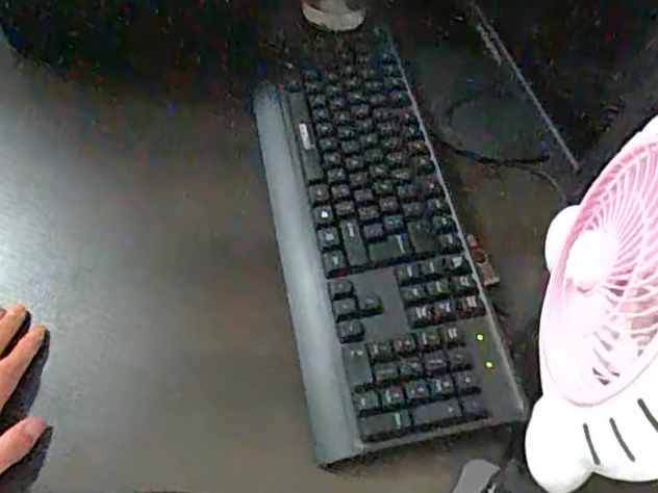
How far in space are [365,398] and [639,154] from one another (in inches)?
10.56

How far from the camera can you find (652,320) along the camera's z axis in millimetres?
370

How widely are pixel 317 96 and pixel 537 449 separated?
0.38 metres

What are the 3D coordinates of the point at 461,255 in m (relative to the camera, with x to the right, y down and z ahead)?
(0.112, 0.007, 0.542)

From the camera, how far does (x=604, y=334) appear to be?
1.341ft

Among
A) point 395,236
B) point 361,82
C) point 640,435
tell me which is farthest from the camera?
point 361,82

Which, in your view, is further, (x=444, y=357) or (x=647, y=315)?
(x=444, y=357)

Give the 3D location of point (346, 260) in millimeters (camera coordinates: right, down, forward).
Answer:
(15, 12, 548)

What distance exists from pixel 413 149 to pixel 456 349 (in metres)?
0.20

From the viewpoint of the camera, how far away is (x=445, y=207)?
566 millimetres

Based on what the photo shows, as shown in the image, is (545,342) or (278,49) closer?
(545,342)

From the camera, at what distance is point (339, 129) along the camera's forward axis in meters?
0.62

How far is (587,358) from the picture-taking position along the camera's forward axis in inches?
16.43

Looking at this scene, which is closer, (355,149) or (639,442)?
(639,442)

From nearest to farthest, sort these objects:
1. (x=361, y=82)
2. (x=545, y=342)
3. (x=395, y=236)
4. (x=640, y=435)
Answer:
(x=640, y=435)
(x=545, y=342)
(x=395, y=236)
(x=361, y=82)

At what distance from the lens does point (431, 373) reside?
19.39 inches

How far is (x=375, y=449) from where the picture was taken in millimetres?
478

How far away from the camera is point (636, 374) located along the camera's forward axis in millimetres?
366

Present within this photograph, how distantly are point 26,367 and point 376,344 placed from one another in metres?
0.27

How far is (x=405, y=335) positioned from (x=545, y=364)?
0.11 metres

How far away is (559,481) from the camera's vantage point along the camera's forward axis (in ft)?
1.54

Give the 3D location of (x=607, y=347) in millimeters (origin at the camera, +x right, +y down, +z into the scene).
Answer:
(176, 64, 406)

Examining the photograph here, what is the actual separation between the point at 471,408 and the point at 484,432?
0.063 ft
